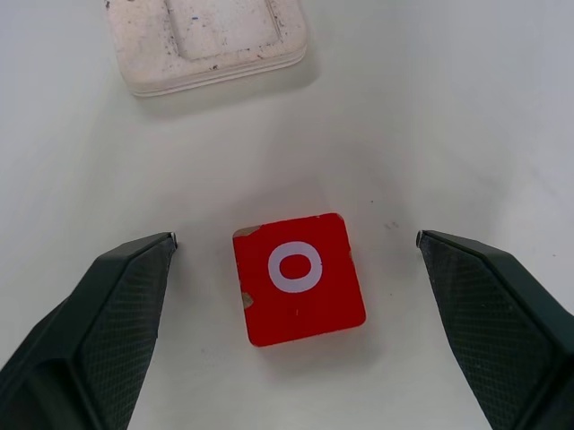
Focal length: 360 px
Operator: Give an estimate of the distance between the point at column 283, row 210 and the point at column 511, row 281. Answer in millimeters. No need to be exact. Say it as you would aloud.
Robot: sixty-three millimetres
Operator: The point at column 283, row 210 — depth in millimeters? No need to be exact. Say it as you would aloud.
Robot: one hundred ten millimetres
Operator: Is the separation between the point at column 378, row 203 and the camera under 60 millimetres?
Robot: no
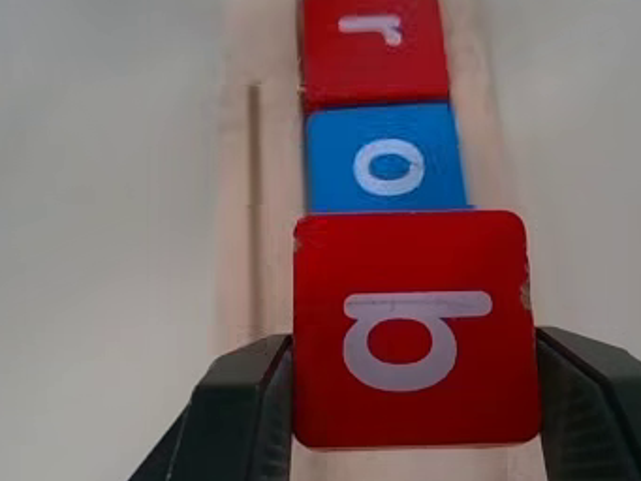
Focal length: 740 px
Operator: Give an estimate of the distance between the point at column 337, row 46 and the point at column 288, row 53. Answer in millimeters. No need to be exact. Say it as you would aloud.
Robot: seventeen millimetres
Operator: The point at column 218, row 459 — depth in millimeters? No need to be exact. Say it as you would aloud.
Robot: sixty-eight millimetres
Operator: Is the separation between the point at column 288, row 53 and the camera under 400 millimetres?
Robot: yes
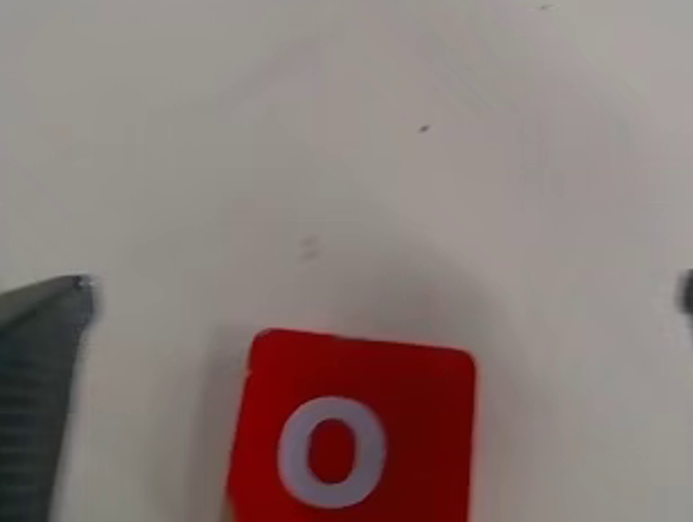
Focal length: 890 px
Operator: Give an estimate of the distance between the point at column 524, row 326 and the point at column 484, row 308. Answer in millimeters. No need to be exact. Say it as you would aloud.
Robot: six millimetres
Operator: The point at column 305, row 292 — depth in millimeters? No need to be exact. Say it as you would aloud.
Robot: one hundred thirty millimetres
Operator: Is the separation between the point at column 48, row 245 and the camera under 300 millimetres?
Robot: yes
